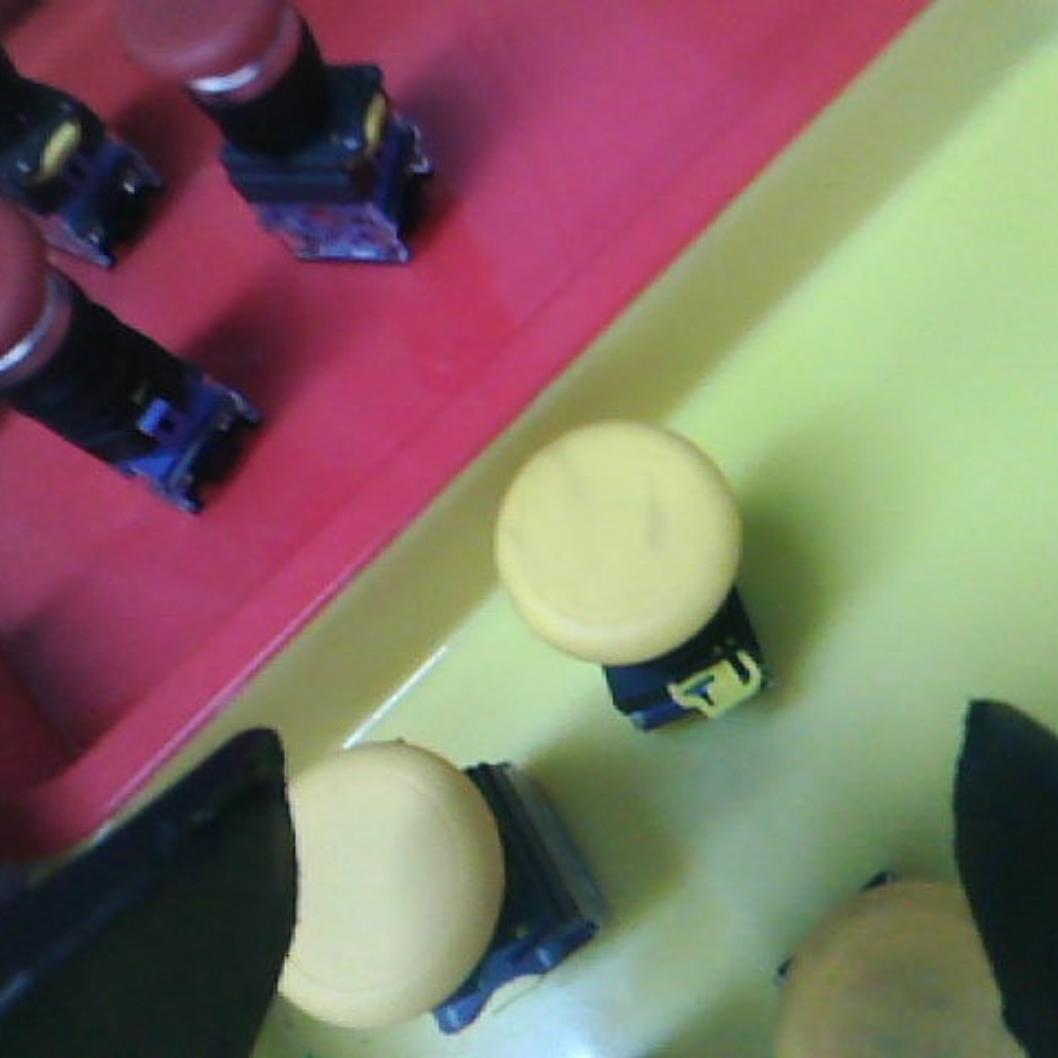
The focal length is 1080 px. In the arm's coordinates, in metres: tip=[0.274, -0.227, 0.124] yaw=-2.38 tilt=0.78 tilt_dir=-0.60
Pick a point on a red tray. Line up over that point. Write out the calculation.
Red tray: pixel (591, 131)
Where the gripper would land: (759, 877)
Error right in the image ≈ -0.028 m
Error up in the image ≈ 0.185 m
Image right, in the arm's axes = (cos(yaw), sin(yaw)) = (cos(-2.38), sin(-2.38)) = (-0.724, -0.690)
Image up, in the arm's axes = (-sin(yaw), cos(yaw)) = (0.690, -0.724)
Move = error right * image right + error up * image up = -0.028 * (-0.724, -0.690) + 0.185 * (0.690, -0.724) = (0.148, -0.115) m
Target = tip + move = (0.274, -0.227) + (0.148, -0.115) = (0.422, -0.342) m
Distance to move = sqrt(0.148^2 + (-0.115)^2) = 0.187 m
Lined up to begin with (within 0.02 m)? 0.187 >= 0.02, so no
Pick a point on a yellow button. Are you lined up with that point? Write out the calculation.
Yellow button: pixel (616, 523)
Where the gripper would land: (759, 877)
Error right in the image ≈ -0.010 m
Error up in the image ≈ 0.046 m
Image right, in the arm's axes = (cos(yaw), sin(yaw)) = (cos(-2.38), sin(-2.38)) = (-0.724, -0.690)
Image up, in the arm's axes = (-sin(yaw), cos(yaw)) = (0.690, -0.724)
Move = error right * image right + error up * image up = -0.010 * (-0.724, -0.690) + 0.046 * (0.690, -0.724) = (0.039, -0.026) m
Target = tip + move = (0.274, -0.227) + (0.039, -0.026) = (0.313, -0.253) m
Distance to move = sqrt(0.039^2 + (-0.026)^2) = 0.047 m
Lined up (within 0.02 m)? 0.047 >= 0.02, so no
